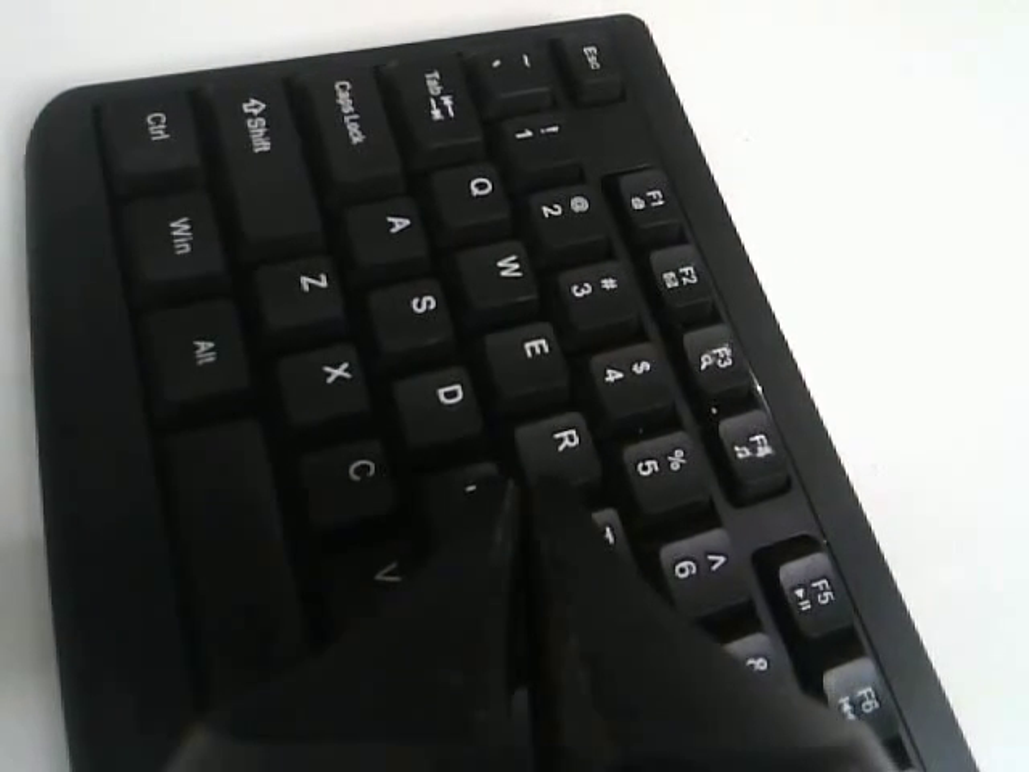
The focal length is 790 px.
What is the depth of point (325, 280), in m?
0.15
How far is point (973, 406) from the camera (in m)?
0.19
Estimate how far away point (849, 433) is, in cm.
18.3
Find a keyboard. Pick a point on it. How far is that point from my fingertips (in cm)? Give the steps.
Where the fingertips would meet: pixel (524, 576), depth ≈ 12.0 cm
Keyboard: pixel (209, 258), depth ≈ 15.0 cm
Forward = object depth - fingertip depth = 15.0 - 12.0 = 3.0 cm
Right of the fingertips ≈ -5.9 cm
Down from the fingertips ≈ -5.2 cm
Straight-line distance = √(forward² + right² + down²) = √(3.0² + (-5.9)² + (-5.2)²) = 8.4 cm
